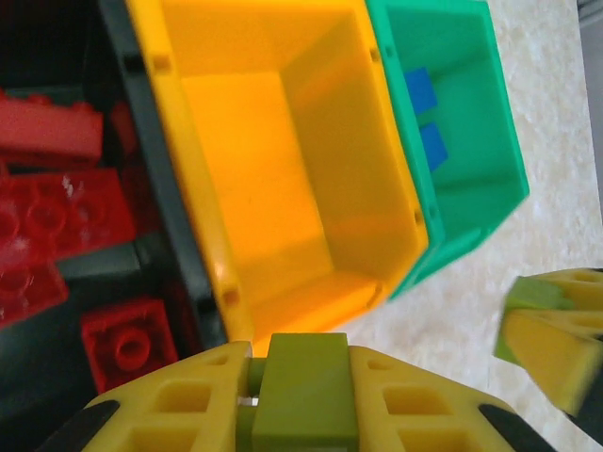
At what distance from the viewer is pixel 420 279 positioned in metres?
0.261

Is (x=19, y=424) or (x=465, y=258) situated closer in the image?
(x=19, y=424)

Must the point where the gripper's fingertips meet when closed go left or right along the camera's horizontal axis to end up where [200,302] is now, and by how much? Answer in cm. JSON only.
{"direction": "left", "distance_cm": 3.5}

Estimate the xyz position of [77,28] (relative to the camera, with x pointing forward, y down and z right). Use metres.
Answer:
(0.140, -0.077, -0.083)

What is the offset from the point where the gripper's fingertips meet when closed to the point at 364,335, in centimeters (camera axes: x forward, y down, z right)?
(18.5, 4.6, 5.1)

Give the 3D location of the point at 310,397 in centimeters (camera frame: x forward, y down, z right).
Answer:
(7.1, 3.2, 0.3)

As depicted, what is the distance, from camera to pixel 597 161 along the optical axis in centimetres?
59.0

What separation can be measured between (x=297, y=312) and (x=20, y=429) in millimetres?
138

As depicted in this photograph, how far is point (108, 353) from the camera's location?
0.493 ft

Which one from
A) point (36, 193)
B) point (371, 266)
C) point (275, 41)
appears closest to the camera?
point (36, 193)

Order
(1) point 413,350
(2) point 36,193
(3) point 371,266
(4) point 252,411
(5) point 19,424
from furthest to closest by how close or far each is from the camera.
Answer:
1. (1) point 413,350
2. (3) point 371,266
3. (5) point 19,424
4. (2) point 36,193
5. (4) point 252,411

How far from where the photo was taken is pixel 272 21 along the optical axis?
6.89 inches

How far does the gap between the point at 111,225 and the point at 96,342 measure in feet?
0.159

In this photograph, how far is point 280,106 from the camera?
0.248m

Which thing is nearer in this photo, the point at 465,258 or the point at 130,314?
the point at 130,314

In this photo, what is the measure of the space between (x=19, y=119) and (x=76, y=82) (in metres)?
0.045

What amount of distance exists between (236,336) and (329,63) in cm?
15.9

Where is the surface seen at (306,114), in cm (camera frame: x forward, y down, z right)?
(23.9, -7.4, 0.7)

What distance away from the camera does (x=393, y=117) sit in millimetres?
197

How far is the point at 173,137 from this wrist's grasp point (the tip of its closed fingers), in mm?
89

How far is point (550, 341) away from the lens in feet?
0.471

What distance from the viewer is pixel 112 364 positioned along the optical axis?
0.151m

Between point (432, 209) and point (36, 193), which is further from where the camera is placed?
point (432, 209)

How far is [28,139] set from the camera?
5.71 inches

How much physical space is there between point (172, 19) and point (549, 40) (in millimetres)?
529

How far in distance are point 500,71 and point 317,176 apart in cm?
15.2

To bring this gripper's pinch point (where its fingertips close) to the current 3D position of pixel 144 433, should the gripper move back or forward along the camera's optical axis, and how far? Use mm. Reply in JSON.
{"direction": "back", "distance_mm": 35}
